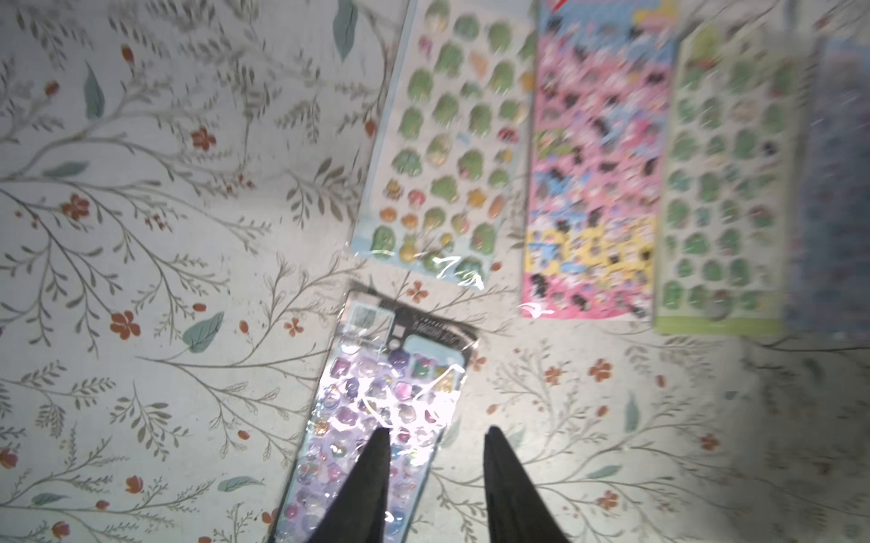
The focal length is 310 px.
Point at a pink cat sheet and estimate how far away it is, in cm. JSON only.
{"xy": [605, 46], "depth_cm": 20.5}
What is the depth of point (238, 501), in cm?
21.4
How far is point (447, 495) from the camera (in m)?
0.222
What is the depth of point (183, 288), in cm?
20.1
